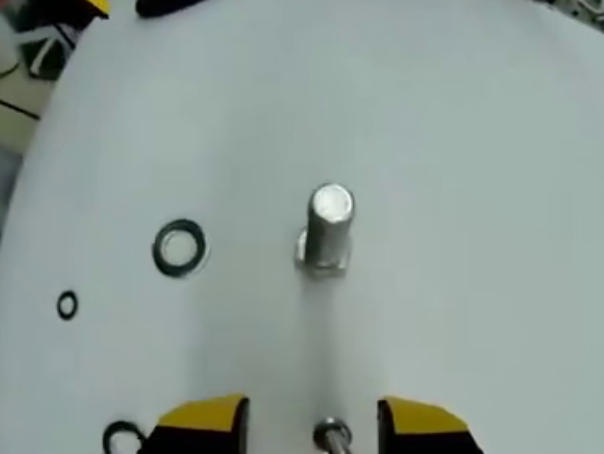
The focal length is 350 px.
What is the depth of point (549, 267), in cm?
19.1
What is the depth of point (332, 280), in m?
0.189
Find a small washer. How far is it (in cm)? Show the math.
Position in the image: (178, 250)
Endpoints: (157, 269), (199, 227)
Span in the image = √((199 - 157)² + (269 - 227)²) = 59 px
True span ≈ 3.5 cm
Distance = focal length × true span / span in the image = 350 × 3.5 / 59 = 20.8 cm
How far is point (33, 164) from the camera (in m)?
0.219
